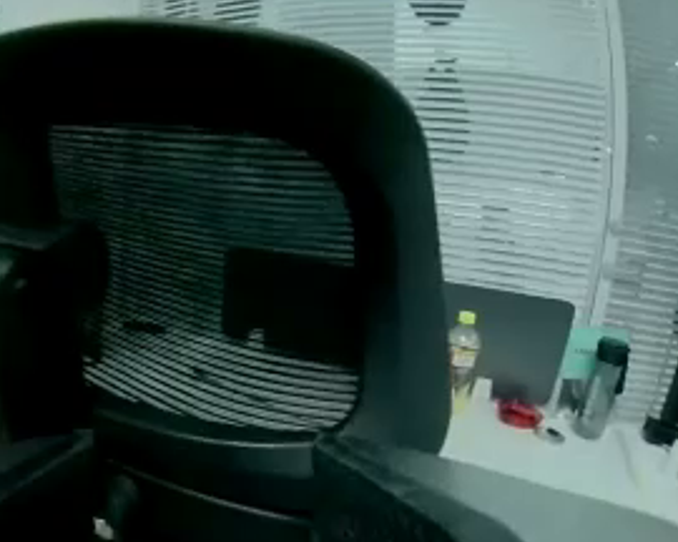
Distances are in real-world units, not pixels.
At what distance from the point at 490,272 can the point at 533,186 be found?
20.7 cm

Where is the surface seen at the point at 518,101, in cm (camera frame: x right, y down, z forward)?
(42.0, -36.3, 83.7)

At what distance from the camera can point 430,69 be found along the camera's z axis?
861 mm

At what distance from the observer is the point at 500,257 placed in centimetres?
88.7

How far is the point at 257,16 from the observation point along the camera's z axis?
90.0 cm

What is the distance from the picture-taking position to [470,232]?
2.932 feet

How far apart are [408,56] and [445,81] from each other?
4.16 inches

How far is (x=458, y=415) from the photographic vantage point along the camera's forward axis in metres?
0.820

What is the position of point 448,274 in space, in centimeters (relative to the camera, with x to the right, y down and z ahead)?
(24.8, 0.9, 90.4)

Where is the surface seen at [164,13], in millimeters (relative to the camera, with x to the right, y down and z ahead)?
(-476, -800, 929)

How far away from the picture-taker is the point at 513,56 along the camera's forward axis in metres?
0.823

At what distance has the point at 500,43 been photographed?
0.824 metres

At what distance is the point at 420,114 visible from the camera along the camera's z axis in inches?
34.87

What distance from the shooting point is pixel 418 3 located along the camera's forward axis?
840 mm

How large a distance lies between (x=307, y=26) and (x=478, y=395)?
0.971m
